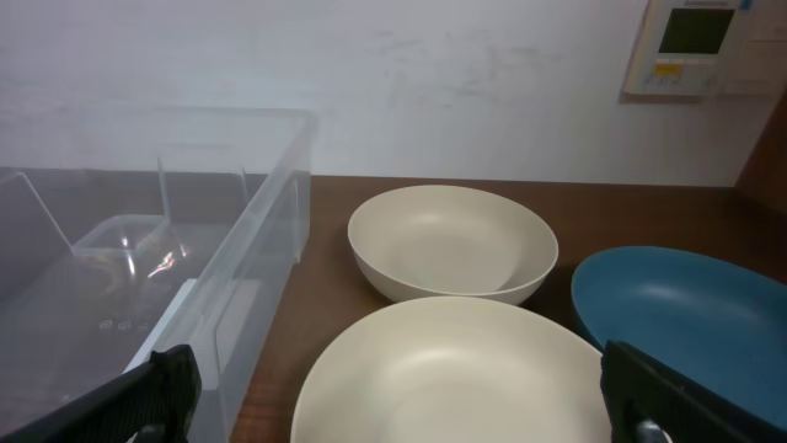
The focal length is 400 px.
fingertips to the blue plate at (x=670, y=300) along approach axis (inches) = 9.4
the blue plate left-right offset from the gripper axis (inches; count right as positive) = 10.4
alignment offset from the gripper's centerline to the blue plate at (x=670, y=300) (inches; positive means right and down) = [10.4, 6.0]
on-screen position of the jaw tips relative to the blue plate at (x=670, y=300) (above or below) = below
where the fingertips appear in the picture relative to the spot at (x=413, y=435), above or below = above
